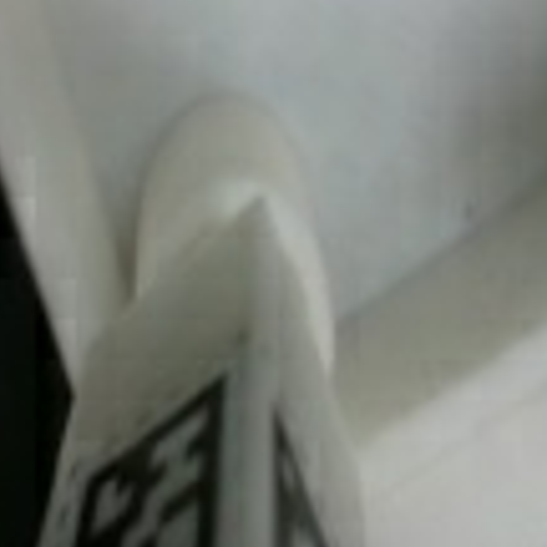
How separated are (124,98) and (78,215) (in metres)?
0.02

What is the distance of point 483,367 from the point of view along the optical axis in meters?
0.14

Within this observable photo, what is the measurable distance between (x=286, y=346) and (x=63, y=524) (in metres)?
0.03

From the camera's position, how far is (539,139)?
15.6 cm

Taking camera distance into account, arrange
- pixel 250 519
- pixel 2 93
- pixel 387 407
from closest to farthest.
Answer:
1. pixel 250 519
2. pixel 2 93
3. pixel 387 407

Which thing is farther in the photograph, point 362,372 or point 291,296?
point 362,372

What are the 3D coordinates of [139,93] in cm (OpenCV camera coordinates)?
(-2.4, -1.8, 14.4)

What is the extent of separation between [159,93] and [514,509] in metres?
0.08

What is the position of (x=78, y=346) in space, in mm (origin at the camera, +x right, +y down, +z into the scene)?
(-31, 7, 127)

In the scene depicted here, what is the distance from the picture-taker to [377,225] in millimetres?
156

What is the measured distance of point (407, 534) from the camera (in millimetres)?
142

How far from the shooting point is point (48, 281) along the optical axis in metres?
0.12

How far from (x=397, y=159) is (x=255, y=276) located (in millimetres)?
69

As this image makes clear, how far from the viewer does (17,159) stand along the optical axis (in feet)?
0.39

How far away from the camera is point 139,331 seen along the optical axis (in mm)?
96

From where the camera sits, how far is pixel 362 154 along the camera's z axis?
0.15 metres

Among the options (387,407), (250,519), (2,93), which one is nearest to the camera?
(250,519)

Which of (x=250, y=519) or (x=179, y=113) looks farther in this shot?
(x=179, y=113)

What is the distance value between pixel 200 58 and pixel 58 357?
0.147ft

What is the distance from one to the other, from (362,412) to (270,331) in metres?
0.06

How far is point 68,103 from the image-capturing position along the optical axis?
0.14m

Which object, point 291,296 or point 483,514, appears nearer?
point 291,296

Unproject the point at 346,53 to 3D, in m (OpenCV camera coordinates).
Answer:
(0.014, -0.023, 0.148)
